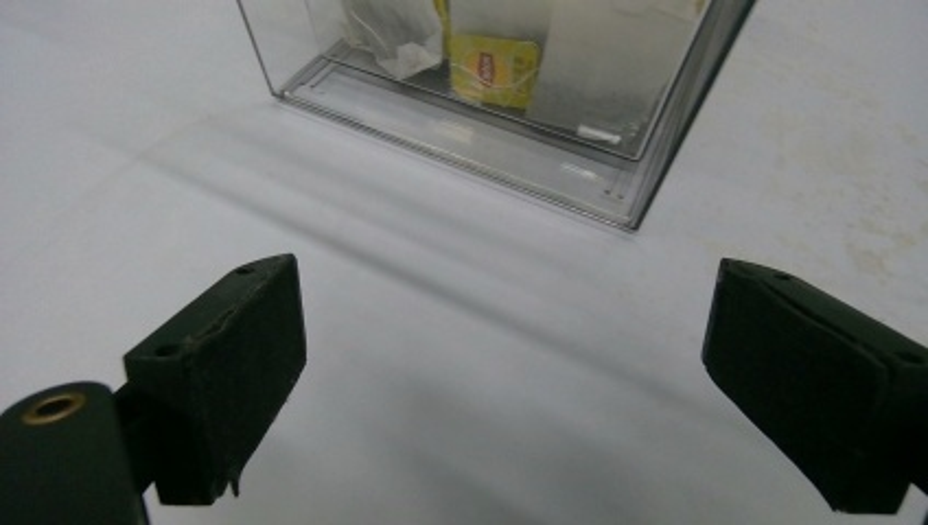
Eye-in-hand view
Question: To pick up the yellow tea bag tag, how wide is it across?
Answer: My estimate is 3.1 centimeters.

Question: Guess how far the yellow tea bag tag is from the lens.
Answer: 16.7 centimeters from the camera.

